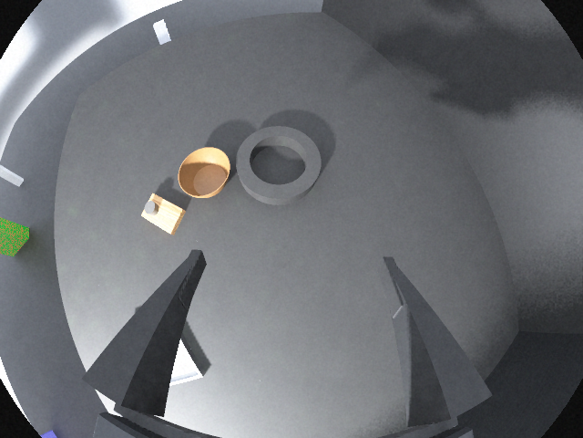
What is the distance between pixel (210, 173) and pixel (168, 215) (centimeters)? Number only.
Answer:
8.4
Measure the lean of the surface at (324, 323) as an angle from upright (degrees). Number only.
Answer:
90
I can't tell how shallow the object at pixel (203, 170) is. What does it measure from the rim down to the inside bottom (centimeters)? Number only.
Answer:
2.9
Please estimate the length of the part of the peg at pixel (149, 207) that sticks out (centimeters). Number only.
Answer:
1.1
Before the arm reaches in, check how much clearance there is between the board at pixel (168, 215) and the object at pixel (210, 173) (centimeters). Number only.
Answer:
2.3
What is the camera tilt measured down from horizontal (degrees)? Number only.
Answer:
75
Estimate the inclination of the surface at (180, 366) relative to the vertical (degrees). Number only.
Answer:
90
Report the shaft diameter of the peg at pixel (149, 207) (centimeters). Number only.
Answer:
1.9
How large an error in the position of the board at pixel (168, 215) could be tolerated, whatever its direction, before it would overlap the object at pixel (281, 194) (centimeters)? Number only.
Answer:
8.7
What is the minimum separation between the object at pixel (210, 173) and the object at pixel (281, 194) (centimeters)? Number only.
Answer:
0.8
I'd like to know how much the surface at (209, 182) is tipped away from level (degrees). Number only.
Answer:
0
